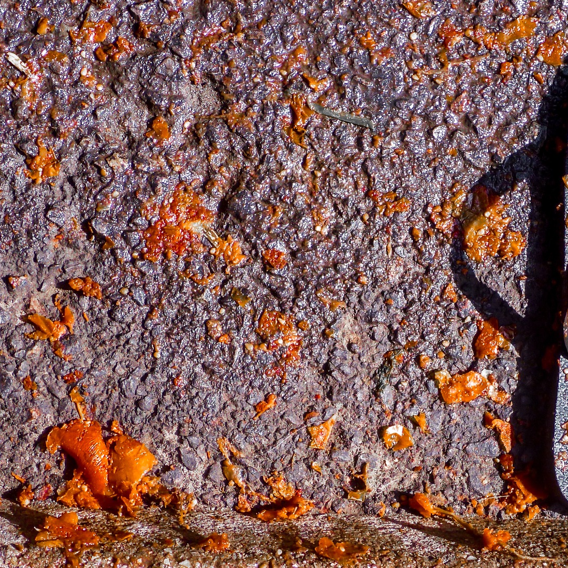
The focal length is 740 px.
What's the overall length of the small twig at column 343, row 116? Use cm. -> 3.7 cm
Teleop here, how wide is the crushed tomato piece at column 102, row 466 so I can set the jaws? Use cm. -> 4.4 cm
